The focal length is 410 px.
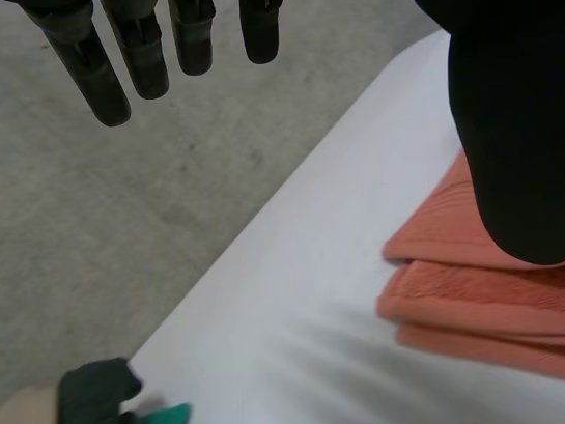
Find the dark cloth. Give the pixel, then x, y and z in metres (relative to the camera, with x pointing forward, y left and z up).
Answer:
(91, 404), at (0.316, 0.152, -0.154)

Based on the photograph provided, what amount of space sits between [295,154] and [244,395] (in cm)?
53.1

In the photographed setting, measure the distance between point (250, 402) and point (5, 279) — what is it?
0.445 meters

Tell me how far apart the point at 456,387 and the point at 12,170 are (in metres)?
0.624

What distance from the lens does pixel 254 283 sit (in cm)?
51.0

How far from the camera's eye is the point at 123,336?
0.640m

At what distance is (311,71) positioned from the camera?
0.824m

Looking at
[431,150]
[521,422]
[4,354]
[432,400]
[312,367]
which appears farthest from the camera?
[4,354]

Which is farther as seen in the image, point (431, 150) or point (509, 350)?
point (431, 150)

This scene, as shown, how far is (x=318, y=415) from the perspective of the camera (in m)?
0.272

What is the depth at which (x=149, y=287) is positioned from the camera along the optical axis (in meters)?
0.662

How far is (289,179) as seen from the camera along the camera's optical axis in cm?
76.6

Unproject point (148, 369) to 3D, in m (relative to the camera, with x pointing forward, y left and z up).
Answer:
(0.546, 0.183, -0.215)

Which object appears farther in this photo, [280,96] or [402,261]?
[280,96]

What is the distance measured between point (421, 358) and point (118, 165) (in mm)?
554

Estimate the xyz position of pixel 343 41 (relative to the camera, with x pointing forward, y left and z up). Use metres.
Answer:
(0.865, -0.129, 0.359)

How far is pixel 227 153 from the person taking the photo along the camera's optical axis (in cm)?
73.4

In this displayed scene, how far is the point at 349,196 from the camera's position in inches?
19.87
